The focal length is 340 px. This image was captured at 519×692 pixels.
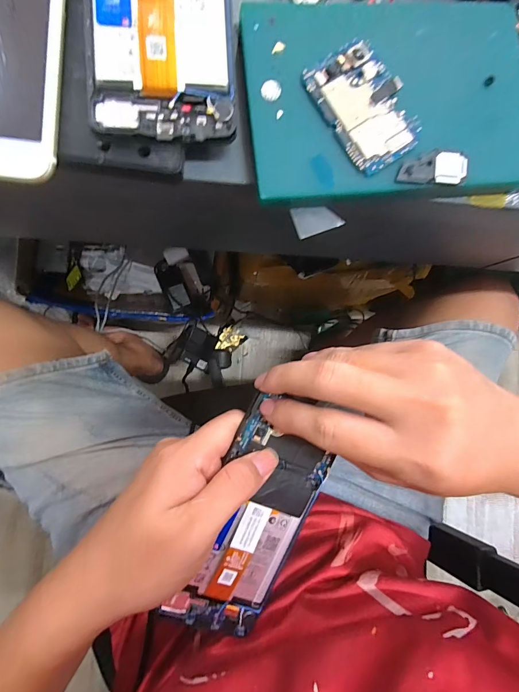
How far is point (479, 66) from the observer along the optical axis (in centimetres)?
20.0

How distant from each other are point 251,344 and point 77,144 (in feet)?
2.480

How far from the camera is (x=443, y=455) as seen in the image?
15.6 cm

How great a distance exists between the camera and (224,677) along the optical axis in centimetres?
21.1

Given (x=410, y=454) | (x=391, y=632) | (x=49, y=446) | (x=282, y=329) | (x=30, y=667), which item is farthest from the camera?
(x=282, y=329)

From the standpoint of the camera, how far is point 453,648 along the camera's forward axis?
0.213 meters

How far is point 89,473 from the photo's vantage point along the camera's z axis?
367 mm

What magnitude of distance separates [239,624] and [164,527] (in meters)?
0.114

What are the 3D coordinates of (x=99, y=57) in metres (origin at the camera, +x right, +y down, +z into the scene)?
(-0.080, -0.144, 0.170)

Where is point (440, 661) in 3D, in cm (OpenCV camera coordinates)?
(10.9, 19.0, 20.6)

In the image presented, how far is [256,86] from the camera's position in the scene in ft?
0.609

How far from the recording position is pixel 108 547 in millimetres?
190

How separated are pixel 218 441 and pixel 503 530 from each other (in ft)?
3.592

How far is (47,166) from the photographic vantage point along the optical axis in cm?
16.8

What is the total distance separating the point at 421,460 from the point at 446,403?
0.029 m

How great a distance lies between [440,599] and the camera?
0.270m

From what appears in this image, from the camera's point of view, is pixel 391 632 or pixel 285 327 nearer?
pixel 391 632

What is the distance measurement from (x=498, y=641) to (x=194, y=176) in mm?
356

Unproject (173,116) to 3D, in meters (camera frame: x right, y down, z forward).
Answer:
(-0.044, -0.119, 0.177)

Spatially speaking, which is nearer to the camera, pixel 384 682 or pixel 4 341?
pixel 384 682

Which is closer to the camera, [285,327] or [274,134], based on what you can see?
[274,134]

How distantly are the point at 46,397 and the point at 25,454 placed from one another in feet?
0.203

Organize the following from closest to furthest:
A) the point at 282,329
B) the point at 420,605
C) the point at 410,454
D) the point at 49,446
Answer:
the point at 410,454
the point at 420,605
the point at 49,446
the point at 282,329
